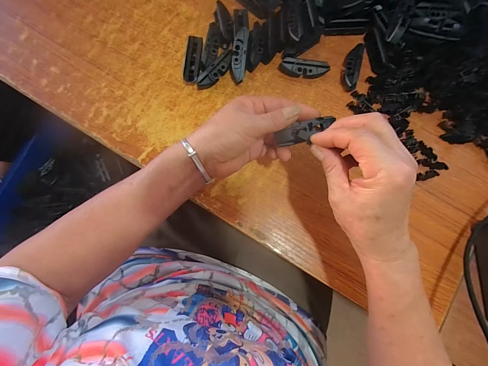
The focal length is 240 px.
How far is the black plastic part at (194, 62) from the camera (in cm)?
35.6
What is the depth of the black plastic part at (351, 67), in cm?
35.8
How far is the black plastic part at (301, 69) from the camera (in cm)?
35.9
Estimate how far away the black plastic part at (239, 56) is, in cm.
34.8
